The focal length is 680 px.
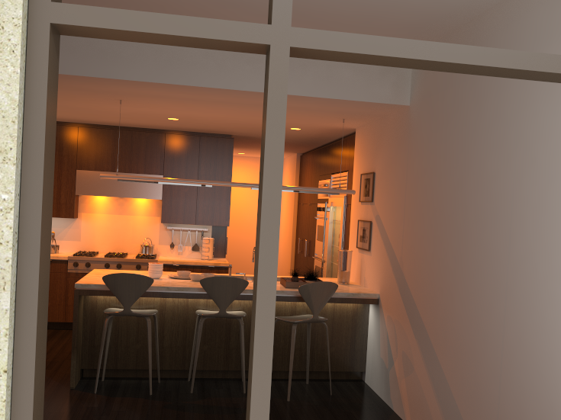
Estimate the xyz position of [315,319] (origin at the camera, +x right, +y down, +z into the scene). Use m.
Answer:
(0.31, 0.96, 5.92)

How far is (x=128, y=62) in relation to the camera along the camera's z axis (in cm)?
539

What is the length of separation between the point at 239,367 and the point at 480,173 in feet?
10.6

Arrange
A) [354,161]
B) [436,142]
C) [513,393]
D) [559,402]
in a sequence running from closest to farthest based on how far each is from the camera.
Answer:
[559,402]
[513,393]
[436,142]
[354,161]

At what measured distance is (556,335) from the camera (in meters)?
3.24

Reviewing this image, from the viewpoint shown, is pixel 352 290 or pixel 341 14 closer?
pixel 341 14

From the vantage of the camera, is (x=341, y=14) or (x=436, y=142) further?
(x=436, y=142)

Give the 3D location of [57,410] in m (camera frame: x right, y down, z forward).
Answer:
(-1.72, 1.55, 5.28)

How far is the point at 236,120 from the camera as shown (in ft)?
24.4

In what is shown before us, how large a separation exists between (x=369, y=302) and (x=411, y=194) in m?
1.25

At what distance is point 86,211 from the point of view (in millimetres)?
9086

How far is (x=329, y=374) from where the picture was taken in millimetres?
6614

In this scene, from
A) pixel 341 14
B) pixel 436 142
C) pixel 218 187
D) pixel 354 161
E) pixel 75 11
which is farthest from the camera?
pixel 218 187

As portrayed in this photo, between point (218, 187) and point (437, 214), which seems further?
point (218, 187)

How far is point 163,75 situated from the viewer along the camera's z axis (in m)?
5.43

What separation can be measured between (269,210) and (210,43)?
58 centimetres

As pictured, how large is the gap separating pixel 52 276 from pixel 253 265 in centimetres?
508

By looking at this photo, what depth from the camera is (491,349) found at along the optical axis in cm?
391

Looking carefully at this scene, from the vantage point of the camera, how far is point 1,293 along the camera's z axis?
2061mm

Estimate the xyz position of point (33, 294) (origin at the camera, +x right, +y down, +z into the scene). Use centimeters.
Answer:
(-76, 26, 212)

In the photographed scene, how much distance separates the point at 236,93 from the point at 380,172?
1.65 meters

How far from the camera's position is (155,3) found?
4.68m

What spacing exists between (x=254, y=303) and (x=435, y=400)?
294 cm
